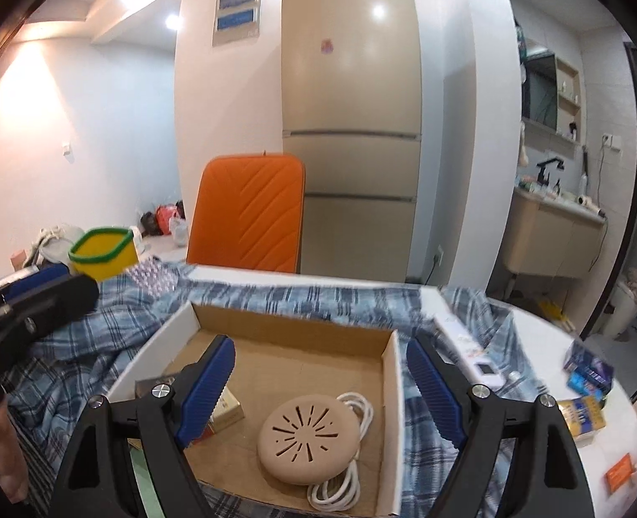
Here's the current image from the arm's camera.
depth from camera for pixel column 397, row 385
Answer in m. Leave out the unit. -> 0.184
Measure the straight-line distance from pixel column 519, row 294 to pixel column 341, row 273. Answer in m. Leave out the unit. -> 1.486
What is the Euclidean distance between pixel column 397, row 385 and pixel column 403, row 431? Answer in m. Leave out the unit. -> 0.045
